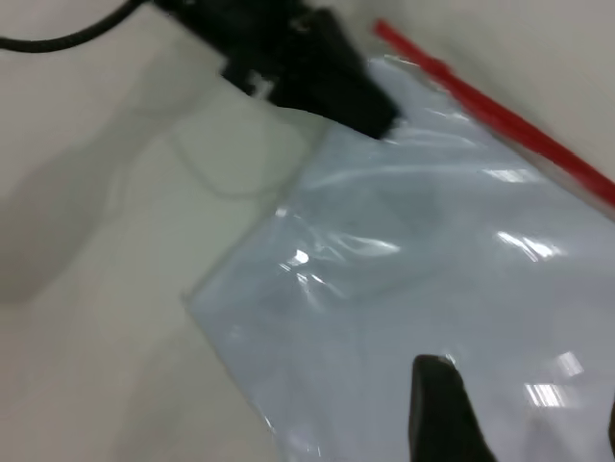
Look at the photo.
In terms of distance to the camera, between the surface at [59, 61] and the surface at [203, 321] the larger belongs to the surface at [59, 61].
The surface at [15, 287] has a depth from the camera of 0.472 m.
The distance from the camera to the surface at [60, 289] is 0.452 m.
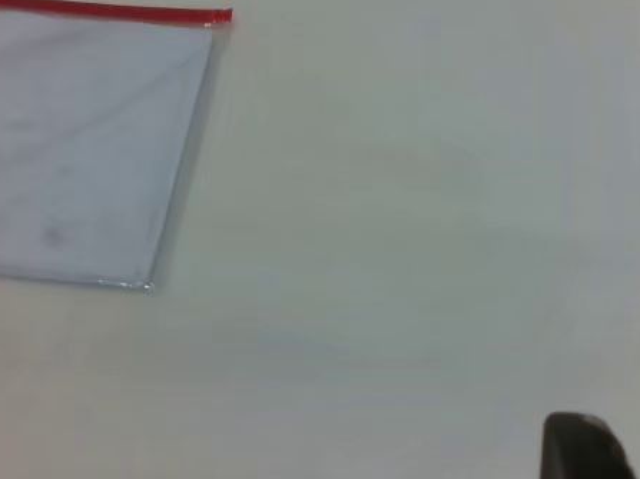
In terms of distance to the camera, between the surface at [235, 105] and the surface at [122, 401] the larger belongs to the surface at [235, 105].
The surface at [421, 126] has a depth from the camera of 0.591 m.
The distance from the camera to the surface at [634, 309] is 0.517 m.
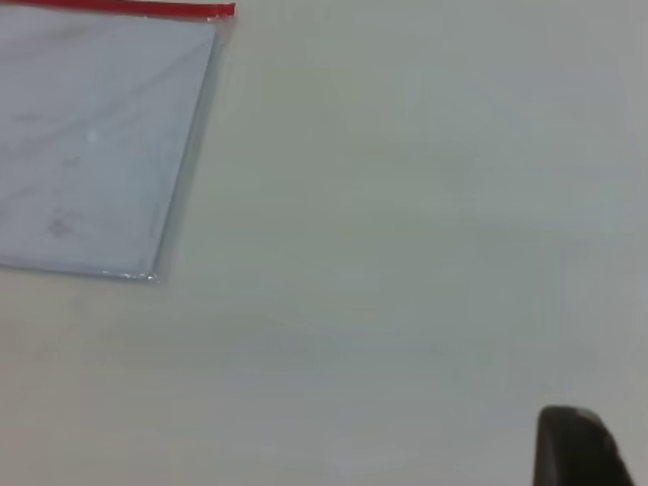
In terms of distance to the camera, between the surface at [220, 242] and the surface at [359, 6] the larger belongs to the surface at [359, 6].
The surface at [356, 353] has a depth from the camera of 0.502 m.
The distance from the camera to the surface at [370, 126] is 0.588 m.
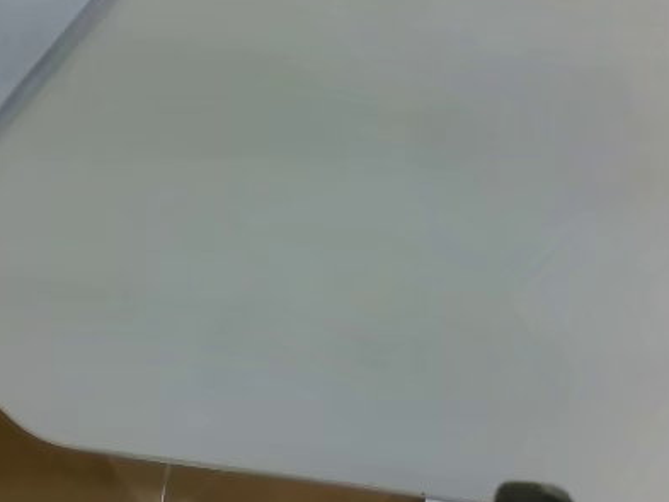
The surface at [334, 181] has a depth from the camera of 0.456 m.
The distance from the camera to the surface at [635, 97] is 0.473 m.
